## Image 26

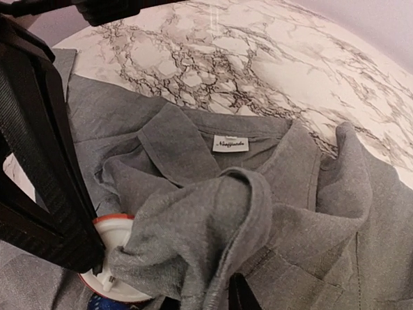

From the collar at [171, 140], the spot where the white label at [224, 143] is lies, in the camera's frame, 5 cm right, 0 cm down and 0 cm forward.
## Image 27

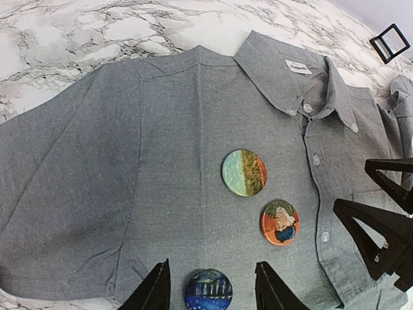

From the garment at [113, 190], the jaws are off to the right as seen in the photo.
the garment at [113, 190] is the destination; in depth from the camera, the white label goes closer
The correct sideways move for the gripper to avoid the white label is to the left.
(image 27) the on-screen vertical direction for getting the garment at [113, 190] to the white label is up
